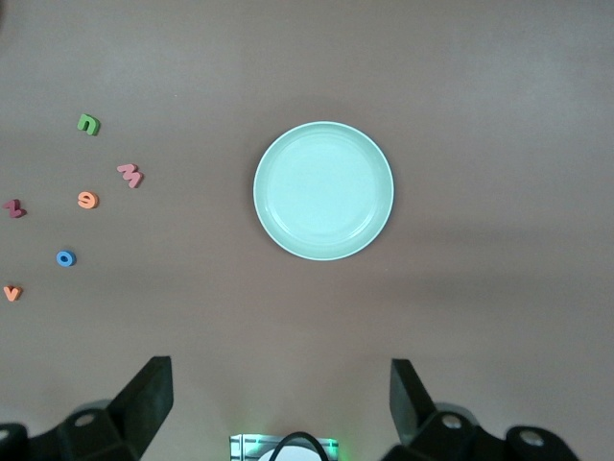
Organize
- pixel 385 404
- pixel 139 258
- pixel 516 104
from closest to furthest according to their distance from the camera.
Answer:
pixel 516 104 < pixel 139 258 < pixel 385 404

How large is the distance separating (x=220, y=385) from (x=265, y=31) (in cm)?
56.3

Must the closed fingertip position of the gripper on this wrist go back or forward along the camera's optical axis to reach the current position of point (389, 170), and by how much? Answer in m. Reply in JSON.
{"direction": "forward", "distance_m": 0.350}

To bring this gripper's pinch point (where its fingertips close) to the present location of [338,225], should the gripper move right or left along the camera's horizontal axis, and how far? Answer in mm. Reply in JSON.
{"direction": "right", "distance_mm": 54}

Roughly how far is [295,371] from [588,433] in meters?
0.529

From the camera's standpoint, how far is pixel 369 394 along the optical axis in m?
0.638

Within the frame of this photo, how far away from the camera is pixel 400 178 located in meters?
0.544

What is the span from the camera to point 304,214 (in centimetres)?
55.4

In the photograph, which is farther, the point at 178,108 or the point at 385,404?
the point at 385,404

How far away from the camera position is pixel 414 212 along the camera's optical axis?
556 millimetres

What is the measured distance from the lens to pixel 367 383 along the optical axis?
63.3 centimetres

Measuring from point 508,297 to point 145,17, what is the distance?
673 mm

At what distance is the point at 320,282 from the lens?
1.929 feet

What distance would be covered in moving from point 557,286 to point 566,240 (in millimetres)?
76

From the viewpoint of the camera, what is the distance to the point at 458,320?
0.599 meters

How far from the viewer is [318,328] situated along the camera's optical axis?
60.9cm

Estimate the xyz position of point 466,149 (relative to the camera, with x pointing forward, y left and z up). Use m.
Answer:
(0.531, -0.226, 0.119)

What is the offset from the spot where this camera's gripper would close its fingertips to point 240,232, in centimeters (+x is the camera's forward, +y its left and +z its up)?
(40.6, 9.5, 5.8)

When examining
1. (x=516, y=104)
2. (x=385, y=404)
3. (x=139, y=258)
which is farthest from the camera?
(x=385, y=404)

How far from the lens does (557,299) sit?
1.925 feet

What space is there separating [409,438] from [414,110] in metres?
0.481

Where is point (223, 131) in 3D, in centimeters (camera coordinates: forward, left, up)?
(53.1, 12.4, 14.5)

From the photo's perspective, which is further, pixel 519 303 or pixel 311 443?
pixel 311 443

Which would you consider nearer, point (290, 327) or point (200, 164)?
point (200, 164)

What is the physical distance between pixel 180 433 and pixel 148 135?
1.714ft

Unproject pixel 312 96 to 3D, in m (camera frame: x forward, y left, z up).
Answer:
(0.517, -0.004, 0.189)

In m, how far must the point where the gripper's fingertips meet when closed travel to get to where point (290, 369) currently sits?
0.497
